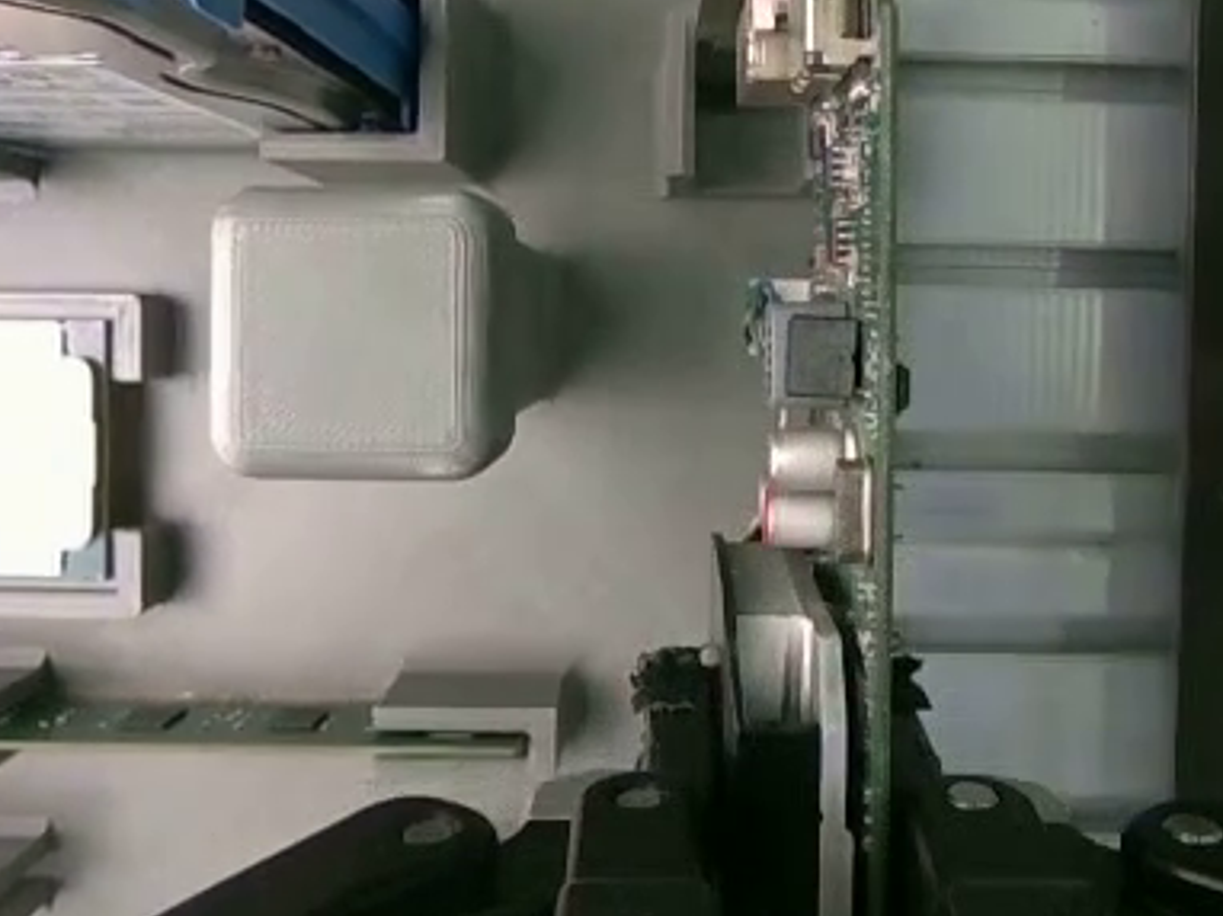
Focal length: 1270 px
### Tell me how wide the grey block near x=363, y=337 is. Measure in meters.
0.028

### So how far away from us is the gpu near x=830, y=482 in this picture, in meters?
0.145

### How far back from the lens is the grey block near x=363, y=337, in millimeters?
122

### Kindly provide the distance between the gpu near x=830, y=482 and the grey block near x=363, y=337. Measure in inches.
2.2

